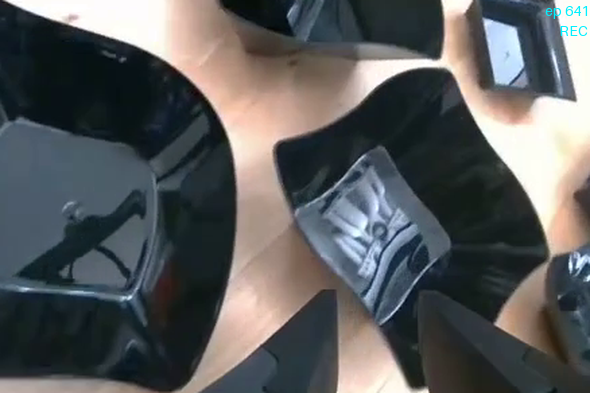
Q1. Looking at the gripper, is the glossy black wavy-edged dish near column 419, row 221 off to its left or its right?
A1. Hmm, right.

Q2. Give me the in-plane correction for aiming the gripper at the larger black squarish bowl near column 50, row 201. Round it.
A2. 9 cm left and 2 cm up to line up with the larger black squarish bowl near column 50, row 201.

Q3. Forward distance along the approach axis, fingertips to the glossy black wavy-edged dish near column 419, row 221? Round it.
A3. Roughly 7 cm.

